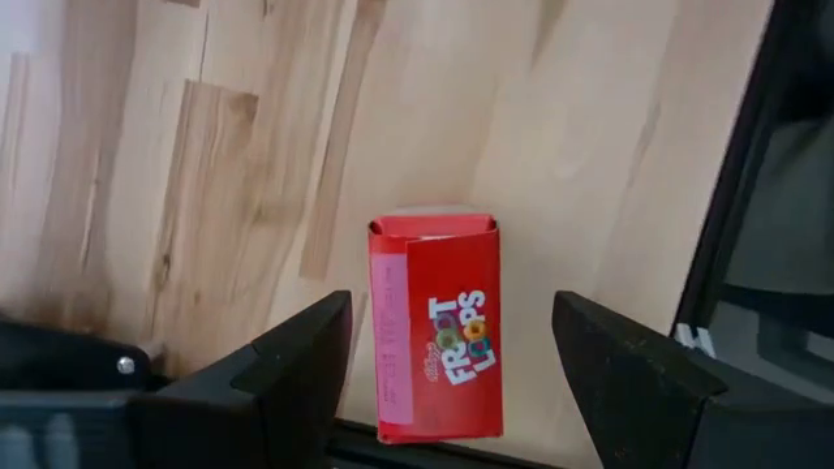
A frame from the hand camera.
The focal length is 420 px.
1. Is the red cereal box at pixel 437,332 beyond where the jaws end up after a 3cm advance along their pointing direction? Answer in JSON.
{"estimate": false}
